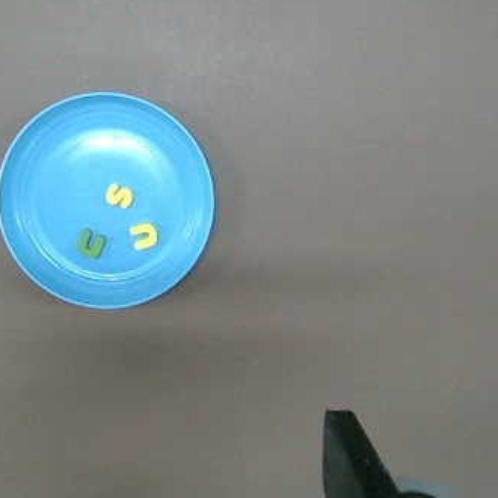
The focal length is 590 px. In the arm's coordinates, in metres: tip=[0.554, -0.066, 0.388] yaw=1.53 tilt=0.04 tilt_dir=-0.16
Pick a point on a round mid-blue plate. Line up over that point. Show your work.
Round mid-blue plate: at (106, 202)
Where the gripper would land: (181, 216)
Gap right in the picture ≈ -0.071 m
Gap up in the picture ≈ 0.014 m
Picture right, in the arm's axes = (cos(yaw), sin(yaw)) = (cos(1.53), sin(1.53)) = (0.041, 0.999)
Picture up, in the arm's axes = (-sin(yaw), cos(yaw)) = (-0.999, 0.041)
Move = gap right × picture right + gap up × picture up = -0.071 × (0.041, 0.999) + 0.014 × (-0.999, 0.041) = (-0.017, -0.070) m
Target = tip + move = (0.554, -0.066) + (-0.017, -0.070) = (0.537, -0.136) m
Distance to move = √((-0.017)² + (-0.070)²) = 0.072 m
Lined up before moving (within 0.02 m)? 0.072 ≥ 0.02, so no
